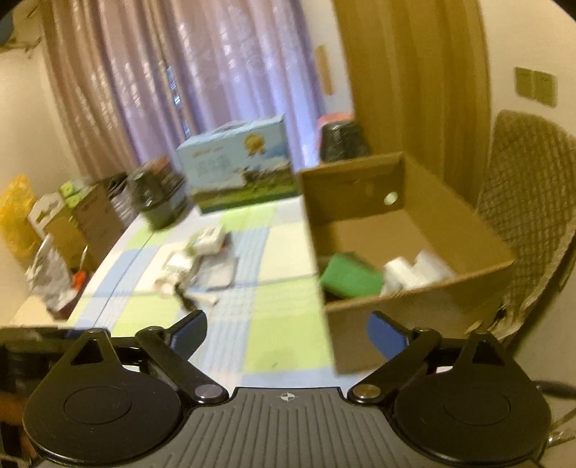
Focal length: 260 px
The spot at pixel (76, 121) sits 135 cm from the camera.
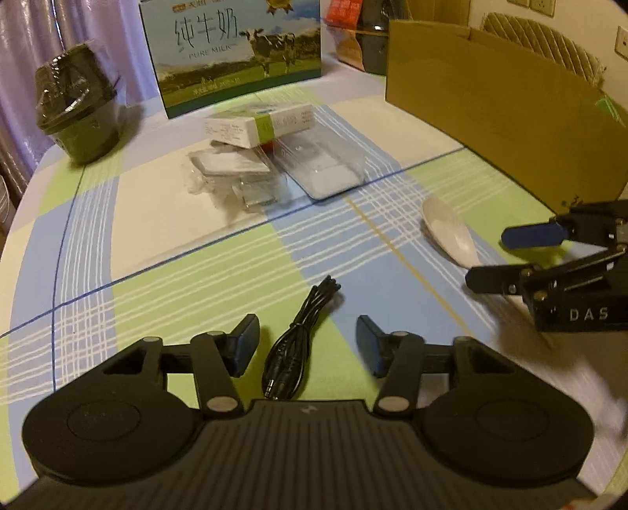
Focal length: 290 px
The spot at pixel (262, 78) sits 41 cm from the camera.
